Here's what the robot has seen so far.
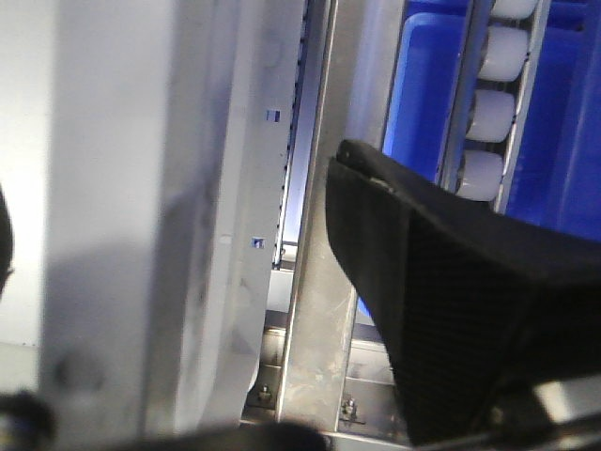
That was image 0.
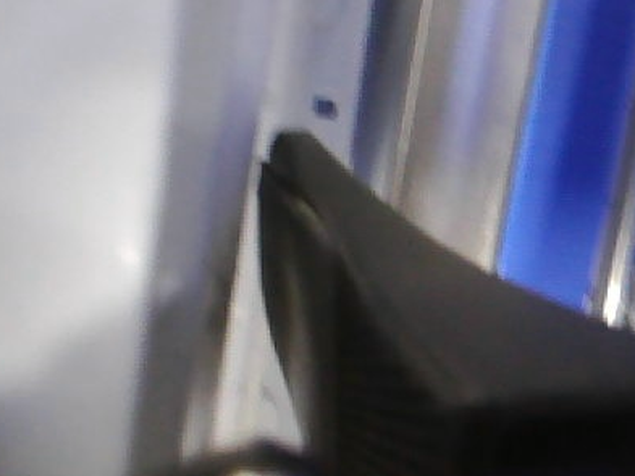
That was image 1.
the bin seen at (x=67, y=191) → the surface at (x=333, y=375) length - 3.5 cm
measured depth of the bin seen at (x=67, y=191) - 7.5 cm
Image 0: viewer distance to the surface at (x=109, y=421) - 7.4 cm
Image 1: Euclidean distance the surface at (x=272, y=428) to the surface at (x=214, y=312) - 13.2 cm
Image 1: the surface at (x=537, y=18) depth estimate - 19.5 cm
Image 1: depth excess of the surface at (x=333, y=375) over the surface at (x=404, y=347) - 2.4 cm
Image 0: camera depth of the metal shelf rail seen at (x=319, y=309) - 24.6 cm
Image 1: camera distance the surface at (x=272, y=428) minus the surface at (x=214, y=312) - 12.4 cm
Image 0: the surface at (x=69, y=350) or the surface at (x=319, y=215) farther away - the surface at (x=319, y=215)
